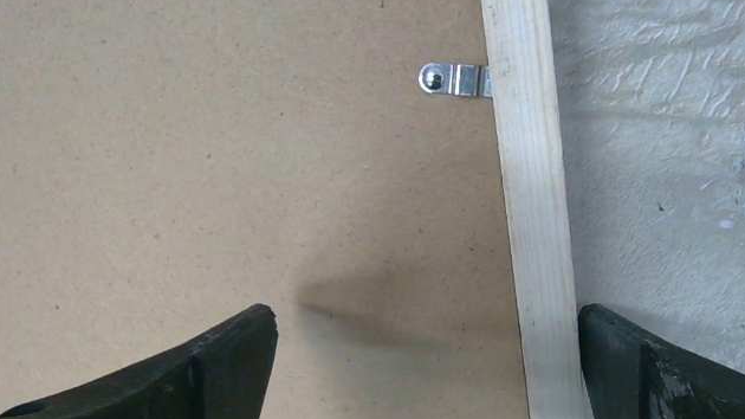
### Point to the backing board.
(215,148)

